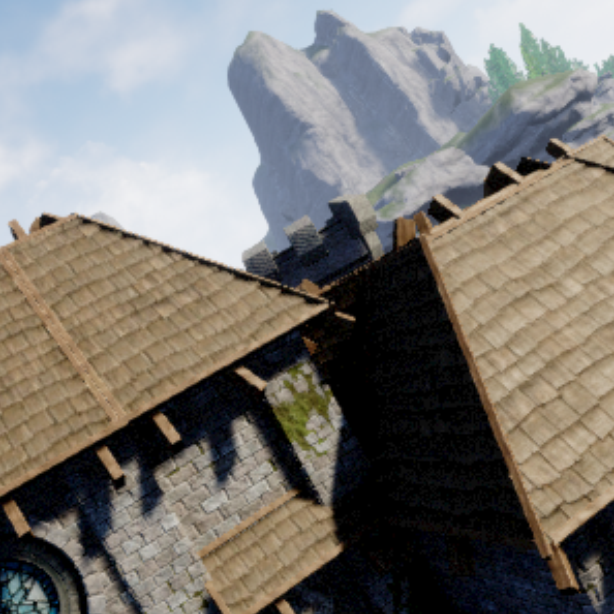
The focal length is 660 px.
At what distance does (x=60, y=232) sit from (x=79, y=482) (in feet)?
13.8

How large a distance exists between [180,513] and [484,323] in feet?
15.2

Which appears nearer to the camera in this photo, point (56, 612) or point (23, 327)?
point (56, 612)

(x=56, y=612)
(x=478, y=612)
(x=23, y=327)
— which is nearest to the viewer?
(x=56, y=612)

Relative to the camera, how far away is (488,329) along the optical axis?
858 centimetres

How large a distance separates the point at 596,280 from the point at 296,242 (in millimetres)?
24696

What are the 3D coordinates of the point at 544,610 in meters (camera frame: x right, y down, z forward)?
(2.83, 3.74, 8.21)

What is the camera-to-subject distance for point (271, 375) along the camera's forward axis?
9.43m

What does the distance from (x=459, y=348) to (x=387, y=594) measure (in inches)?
152

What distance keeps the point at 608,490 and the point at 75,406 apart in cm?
617

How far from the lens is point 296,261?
3401 centimetres

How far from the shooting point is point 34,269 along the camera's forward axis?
961 cm

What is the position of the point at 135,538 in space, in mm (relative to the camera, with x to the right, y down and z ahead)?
(-2258, 3038, 8113)

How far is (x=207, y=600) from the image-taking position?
27.4 feet

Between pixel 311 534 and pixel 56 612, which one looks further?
pixel 311 534

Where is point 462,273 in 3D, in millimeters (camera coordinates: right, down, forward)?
(1914, -360, 9147)

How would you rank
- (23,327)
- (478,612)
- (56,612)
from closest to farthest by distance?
(56,612), (23,327), (478,612)

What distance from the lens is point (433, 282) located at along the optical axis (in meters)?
9.19

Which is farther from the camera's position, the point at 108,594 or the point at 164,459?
the point at 164,459

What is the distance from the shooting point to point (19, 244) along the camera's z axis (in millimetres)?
9889

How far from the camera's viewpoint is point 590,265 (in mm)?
9461

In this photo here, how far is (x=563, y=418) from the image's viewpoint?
7792mm

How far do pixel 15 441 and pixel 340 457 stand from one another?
456cm
